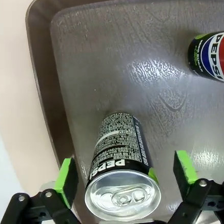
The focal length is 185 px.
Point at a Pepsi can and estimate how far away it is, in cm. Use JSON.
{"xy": [119, 171], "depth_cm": 11.1}
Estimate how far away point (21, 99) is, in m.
0.214
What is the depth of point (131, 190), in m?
0.114
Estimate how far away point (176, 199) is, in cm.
27.1
